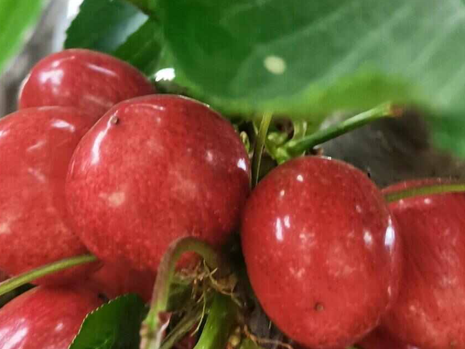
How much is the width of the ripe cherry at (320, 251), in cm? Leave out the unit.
2.3

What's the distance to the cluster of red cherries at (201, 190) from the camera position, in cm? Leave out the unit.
16.9

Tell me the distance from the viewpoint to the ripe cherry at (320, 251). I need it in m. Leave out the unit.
0.162

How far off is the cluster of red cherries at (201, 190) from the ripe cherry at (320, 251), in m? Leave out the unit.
0.017

